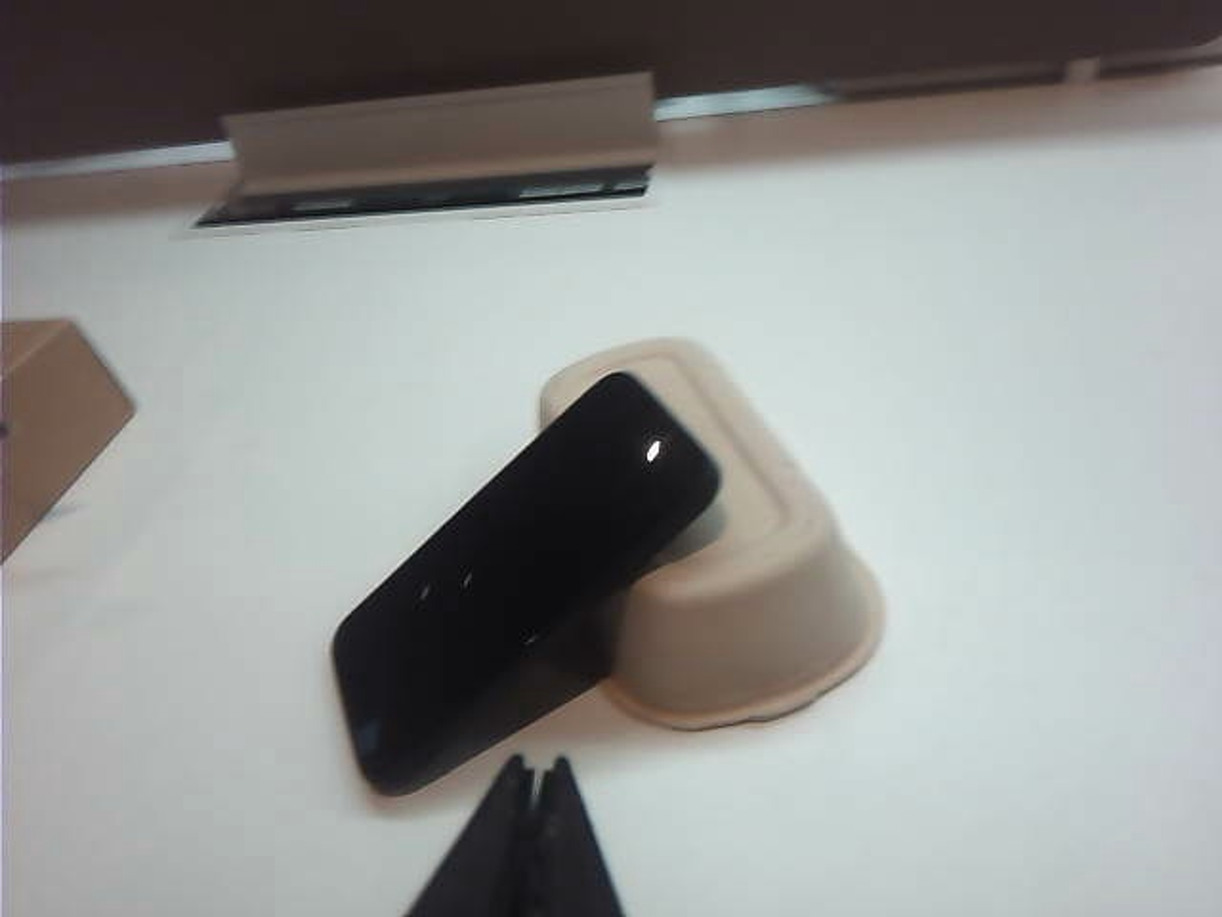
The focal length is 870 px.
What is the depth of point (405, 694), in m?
0.31
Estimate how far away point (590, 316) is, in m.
0.53
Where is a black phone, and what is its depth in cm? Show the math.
Location: (478, 639)
Endpoints: (358, 756), (694, 439)
Span in pixels = √((694 − 358)² + (756 − 439)²) = 462 px
Real span ≈ 16.1 cm
Depth = focal length × real span ÷ span in pixels = 870 × 16.1 ÷ 462 = 30.3 cm
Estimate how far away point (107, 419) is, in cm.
49.2
